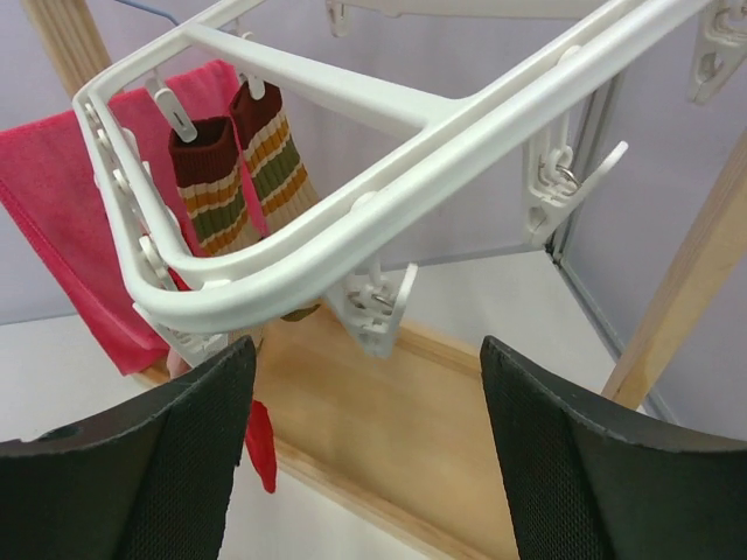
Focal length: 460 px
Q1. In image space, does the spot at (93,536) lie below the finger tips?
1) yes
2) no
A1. 1)

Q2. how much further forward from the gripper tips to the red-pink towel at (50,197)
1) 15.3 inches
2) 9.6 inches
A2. 2)

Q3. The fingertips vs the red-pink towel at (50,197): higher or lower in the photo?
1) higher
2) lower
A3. 2)

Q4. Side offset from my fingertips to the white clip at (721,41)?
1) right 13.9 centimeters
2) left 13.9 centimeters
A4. 1)

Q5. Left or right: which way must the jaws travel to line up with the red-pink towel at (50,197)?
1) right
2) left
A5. 2)

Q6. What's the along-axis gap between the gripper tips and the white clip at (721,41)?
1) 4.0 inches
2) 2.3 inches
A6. 1)

